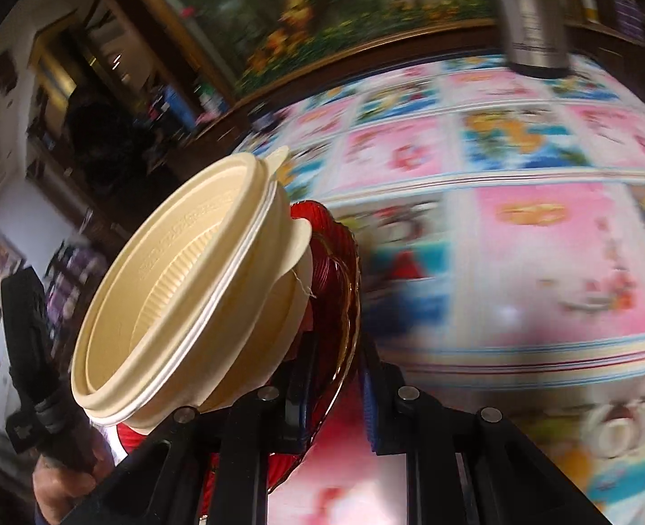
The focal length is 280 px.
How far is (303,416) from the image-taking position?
0.072m

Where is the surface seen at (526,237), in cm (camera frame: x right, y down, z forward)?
(13.7, -1.8, 15.1)

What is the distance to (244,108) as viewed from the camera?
1306mm

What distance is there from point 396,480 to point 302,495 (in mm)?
58

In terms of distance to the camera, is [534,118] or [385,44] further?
[385,44]

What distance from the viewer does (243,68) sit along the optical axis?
1189mm

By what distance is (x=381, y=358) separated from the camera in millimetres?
157

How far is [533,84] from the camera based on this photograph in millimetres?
245

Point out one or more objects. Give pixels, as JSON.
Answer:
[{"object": "red plates", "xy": [331, 274]}, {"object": "steel flask", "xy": [530, 16]}]

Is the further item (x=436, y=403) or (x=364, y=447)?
(x=364, y=447)

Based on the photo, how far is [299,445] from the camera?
0.216ft

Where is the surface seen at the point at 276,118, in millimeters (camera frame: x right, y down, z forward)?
(-101, -307, 534)

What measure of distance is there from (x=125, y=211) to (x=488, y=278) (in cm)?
393.3

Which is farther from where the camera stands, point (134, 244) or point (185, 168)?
point (185, 168)

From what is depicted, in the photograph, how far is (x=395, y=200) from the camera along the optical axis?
231 millimetres

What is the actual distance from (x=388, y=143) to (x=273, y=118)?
0.340 metres

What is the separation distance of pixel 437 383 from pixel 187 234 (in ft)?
0.673

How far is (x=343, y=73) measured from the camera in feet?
3.424
